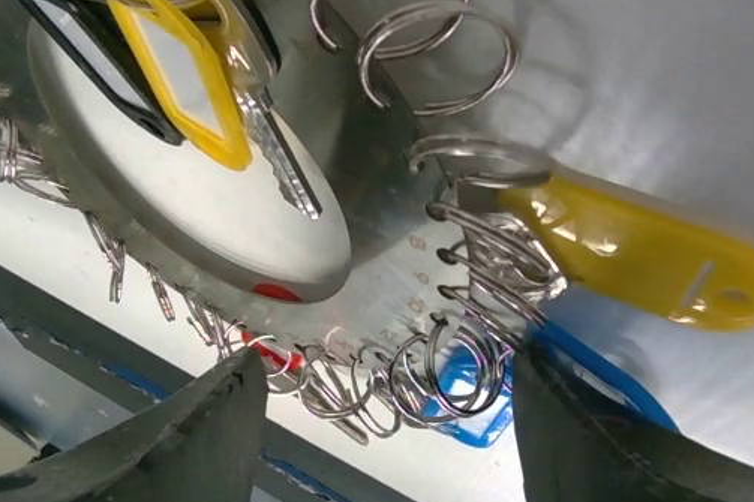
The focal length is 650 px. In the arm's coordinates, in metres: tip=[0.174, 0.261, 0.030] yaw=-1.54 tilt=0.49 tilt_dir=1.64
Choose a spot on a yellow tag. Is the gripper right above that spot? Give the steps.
Yellow tag: at (655, 261)
Spot straight below the gripper: (406, 326)
Offset right in the image ≈ 0.045 m
Offset up in the image ≈ 0.045 m
Image right, in the arm's axes = (cos(yaw), sin(yaw)) = (cos(-1.54), sin(-1.54)) = (0.031, -1.000)
Image up, in the arm's axes = (-sin(yaw), cos(yaw)) = (1.000, 0.031)
Move = offset right * image right + offset up * image up = 0.045 * (0.031, -1.000) + 0.045 * (1.000, 0.031) = (0.046, -0.044) m
Goal = tip + move = (0.174, 0.261) + (0.046, -0.044) = (0.220, 0.217) m
Length of the move = sqrt(0.046^2 + (-0.044)^2) = 0.064 m
Lined up (within 0.02 m)? 0.064 >= 0.02, so no
